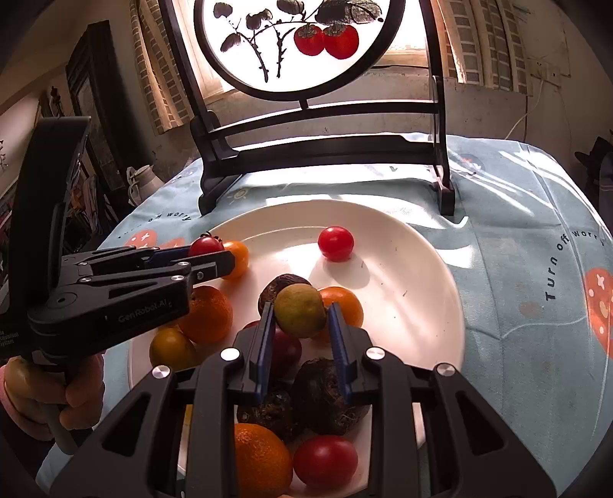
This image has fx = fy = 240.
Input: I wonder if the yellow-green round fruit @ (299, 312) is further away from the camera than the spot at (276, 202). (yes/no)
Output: no
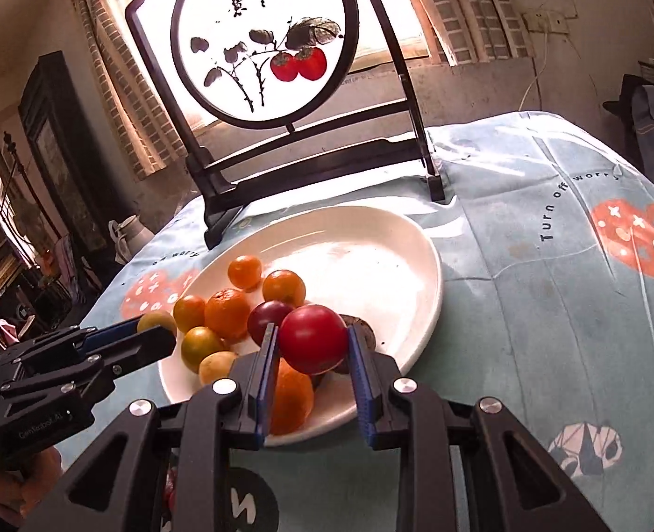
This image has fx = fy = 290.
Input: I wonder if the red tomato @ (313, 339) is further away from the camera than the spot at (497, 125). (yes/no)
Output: no
